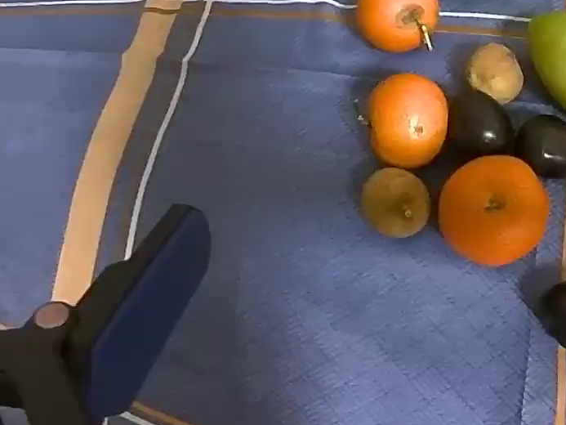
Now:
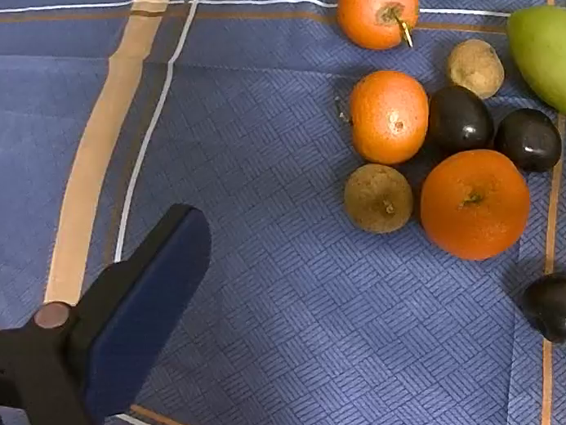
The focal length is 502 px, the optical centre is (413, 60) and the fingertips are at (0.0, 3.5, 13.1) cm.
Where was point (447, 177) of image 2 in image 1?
[466, 182]
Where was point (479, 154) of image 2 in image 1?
[499, 160]
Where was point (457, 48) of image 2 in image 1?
[477, 52]
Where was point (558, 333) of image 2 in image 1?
out of view
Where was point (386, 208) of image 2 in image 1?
[404, 212]
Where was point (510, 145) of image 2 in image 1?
[529, 152]
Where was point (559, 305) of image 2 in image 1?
out of view
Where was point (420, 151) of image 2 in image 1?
[439, 156]
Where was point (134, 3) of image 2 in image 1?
[148, 0]
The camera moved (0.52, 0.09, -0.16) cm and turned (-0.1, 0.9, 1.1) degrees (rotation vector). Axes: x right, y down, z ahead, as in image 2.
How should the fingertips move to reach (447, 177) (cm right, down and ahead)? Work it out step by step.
Match in image 1: (466, 182)
Lens distortion: too large to triangulate
Depth by eye: about 17.0 cm
Right of the camera = (x - centre x) * depth / focal length = (447 - 413) * 17.0 / 502 = 1.2 cm
Down from the camera = (y - centre y) * depth / focal length = (177 - 60) * 17.0 / 502 = 4.0 cm
Offset = (right, down, depth) - fingertips = (1.2, 4.0, 17.0) - (0.0, 3.5, 13.1) = (1.2, 0.5, 3.9) cm
Would closing now pinch that exact spot? no
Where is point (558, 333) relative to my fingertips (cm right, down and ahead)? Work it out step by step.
Match in image 1: out of view, so can't triangulate
Depth by eye: about 15.0 cm
Right of the camera: about 5.0 cm
Down from the camera: about 9.5 cm
Offset = (right, down, depth) - fingertips = (5.0, 9.5, 15.0) - (0.0, 3.5, 13.1) = (5.0, 6.0, 1.9) cm
Would closing now pinch that exact spot? no
